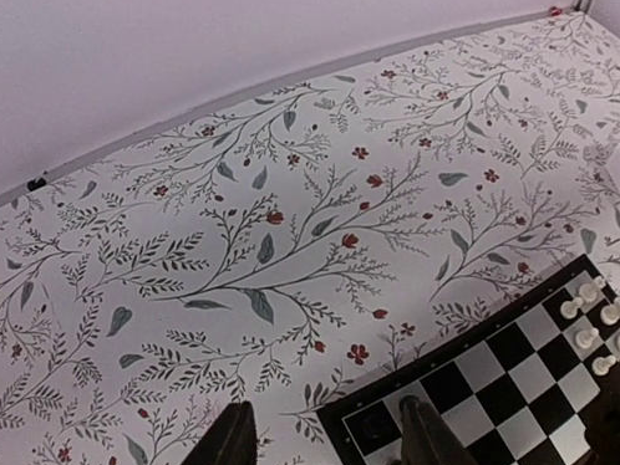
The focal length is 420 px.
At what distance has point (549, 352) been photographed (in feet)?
0.984

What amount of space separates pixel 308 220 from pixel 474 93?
0.919 ft

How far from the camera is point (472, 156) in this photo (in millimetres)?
433

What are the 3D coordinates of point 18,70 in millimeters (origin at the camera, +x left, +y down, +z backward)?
(311, -165, -353)

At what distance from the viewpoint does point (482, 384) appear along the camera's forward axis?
0.292 m

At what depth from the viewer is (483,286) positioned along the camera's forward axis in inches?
13.90

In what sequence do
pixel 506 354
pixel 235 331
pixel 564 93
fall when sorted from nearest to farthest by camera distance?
pixel 506 354, pixel 235 331, pixel 564 93

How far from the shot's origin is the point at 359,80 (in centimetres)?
50.5

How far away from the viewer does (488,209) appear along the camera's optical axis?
15.57 inches

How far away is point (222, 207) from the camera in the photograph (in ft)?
1.346

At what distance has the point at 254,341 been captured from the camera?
0.338m

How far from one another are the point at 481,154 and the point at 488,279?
0.152 metres

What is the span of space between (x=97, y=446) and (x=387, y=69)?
1.730 feet

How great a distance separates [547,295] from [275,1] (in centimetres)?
42.3

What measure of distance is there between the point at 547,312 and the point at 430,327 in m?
0.103

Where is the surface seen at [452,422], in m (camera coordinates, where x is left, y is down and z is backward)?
(-0.103, 0.141, -0.279)

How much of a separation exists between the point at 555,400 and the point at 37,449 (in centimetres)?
43.0

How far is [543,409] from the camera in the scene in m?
0.276

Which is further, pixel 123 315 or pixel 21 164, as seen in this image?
pixel 21 164

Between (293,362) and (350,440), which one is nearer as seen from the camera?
(350,440)

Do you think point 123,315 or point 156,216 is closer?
point 123,315

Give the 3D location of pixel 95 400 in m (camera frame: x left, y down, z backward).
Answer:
(0.182, 0.144, -0.311)

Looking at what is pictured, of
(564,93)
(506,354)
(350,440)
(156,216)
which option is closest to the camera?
(350,440)
